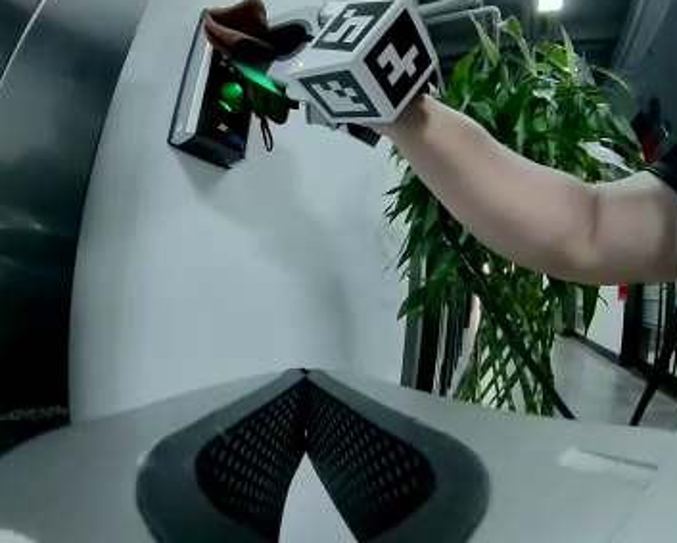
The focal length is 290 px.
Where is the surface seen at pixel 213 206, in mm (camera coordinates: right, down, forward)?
(-140, -72, 300)

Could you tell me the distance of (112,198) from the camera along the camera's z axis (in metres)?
0.200

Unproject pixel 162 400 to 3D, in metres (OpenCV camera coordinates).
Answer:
(-0.169, 0.132, 0.247)

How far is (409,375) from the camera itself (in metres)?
1.233

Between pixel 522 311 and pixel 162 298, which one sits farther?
pixel 522 311

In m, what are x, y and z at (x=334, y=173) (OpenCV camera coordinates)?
(-0.005, -0.189, 0.538)

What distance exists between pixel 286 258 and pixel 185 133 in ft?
0.765

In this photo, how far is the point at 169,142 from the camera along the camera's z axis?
242 mm

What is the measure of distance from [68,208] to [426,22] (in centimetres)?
233.3

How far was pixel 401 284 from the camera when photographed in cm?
97.2

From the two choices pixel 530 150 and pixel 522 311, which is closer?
pixel 530 150

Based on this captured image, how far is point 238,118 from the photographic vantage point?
277 millimetres

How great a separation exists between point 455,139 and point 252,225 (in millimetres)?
256

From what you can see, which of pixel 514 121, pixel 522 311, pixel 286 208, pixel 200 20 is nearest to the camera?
pixel 200 20

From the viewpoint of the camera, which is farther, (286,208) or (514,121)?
(514,121)

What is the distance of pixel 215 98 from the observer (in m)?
0.249

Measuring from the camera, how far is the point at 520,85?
1.431 ft

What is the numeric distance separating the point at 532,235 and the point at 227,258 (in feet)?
1.094

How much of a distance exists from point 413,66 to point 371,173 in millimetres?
533

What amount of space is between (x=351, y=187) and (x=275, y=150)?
250 mm

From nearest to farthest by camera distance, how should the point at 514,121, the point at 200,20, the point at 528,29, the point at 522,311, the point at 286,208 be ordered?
1. the point at 200,20
2. the point at 286,208
3. the point at 514,121
4. the point at 522,311
5. the point at 528,29

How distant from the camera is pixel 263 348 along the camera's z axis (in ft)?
1.277

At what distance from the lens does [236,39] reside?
19.1cm
